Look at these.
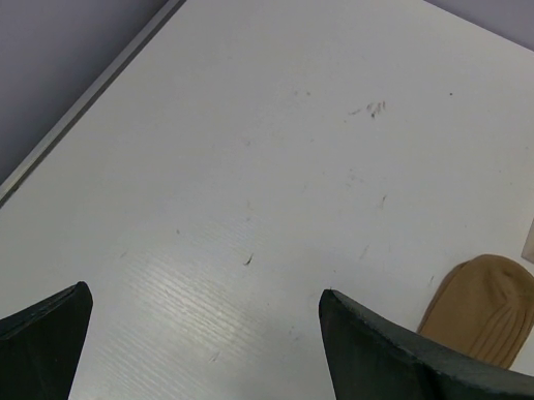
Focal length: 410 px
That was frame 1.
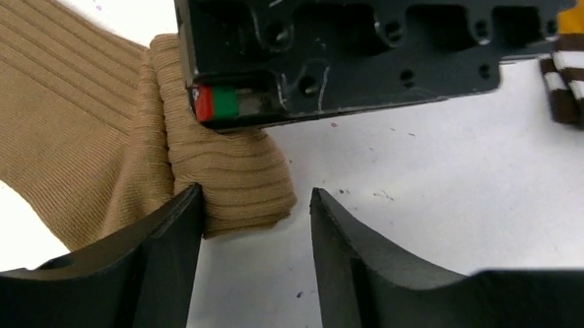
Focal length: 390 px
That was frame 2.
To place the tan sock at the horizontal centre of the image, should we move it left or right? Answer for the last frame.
Right.
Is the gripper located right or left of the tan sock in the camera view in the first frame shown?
Left.
